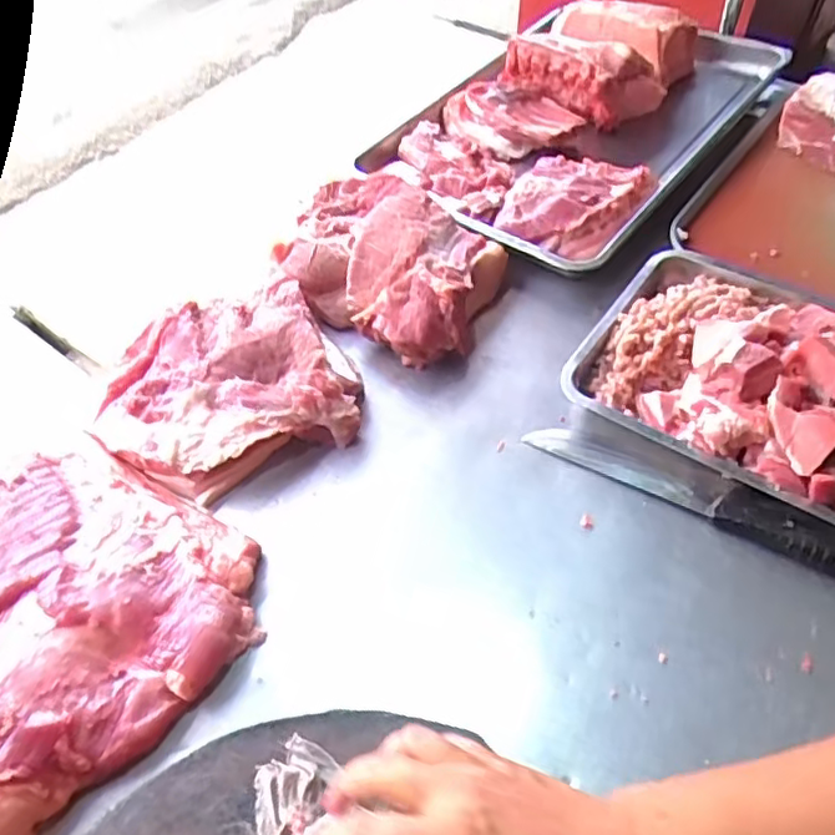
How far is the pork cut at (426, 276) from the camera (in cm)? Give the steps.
Opposite edges: (356, 228), (478, 315)
Actual size ≈ 16.9 cm
Apparent size = sqrt((478 - 356)^2 + (315 - 228)^2) = 150 px
Focal length ≈ 720 px
Distance from the camera = focal length * actual size / apparent size = 720 * 16.9 / 150 = 81.1 cm
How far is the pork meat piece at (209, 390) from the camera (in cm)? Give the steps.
Opposite edges: (95, 437), (324, 341)
Actual size ≈ 25.3 cm
Apparent size = sqrt((324 - 95)^2 + (437 - 341)^2) = 248 px
Distance from the camera = focal length * actual size / apparent size = 720 * 25.3 / 248 = 73.5 cm
